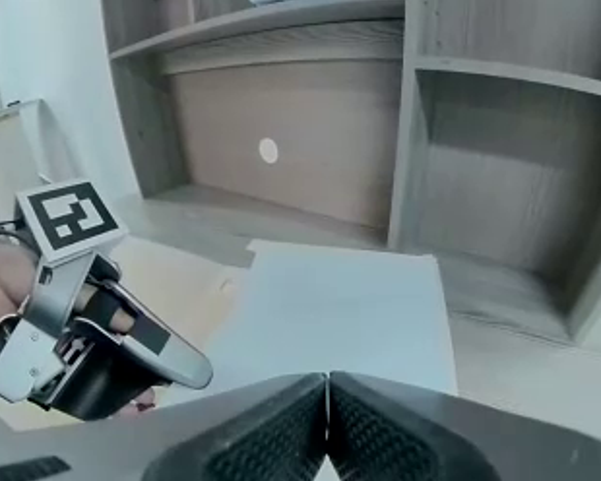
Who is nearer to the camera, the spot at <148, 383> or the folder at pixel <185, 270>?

The spot at <148, 383>, by the look of it.

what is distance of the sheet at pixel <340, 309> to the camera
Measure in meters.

The camera is 0.283 m from the sheet at pixel <340, 309>.

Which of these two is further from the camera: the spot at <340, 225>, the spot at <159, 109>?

The spot at <159, 109> is further.

